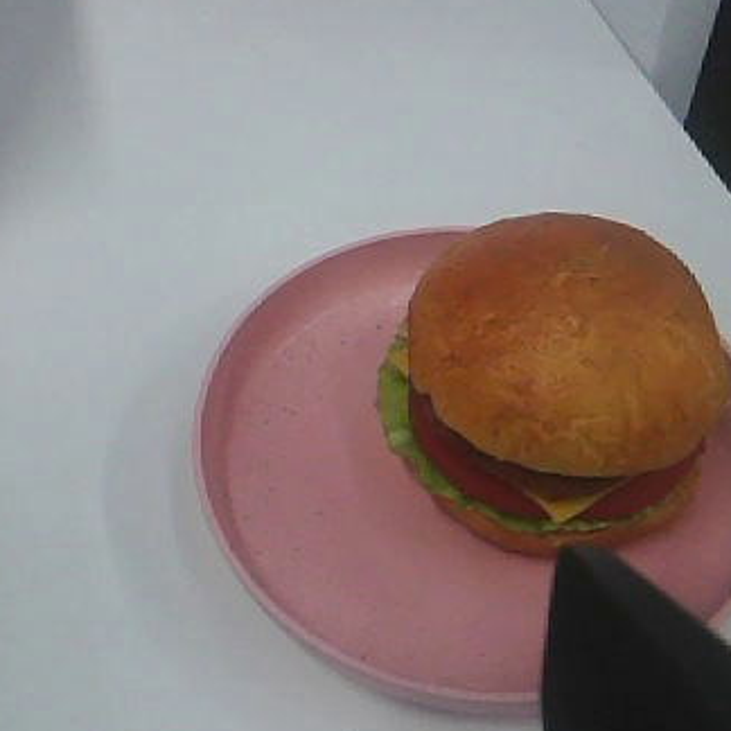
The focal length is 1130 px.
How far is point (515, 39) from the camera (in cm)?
61.1
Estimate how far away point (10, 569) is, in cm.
40.7
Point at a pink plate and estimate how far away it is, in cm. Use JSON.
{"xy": [341, 547], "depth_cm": 40.0}
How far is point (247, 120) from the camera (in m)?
0.576
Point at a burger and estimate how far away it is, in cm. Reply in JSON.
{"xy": [556, 368], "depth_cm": 34.3}
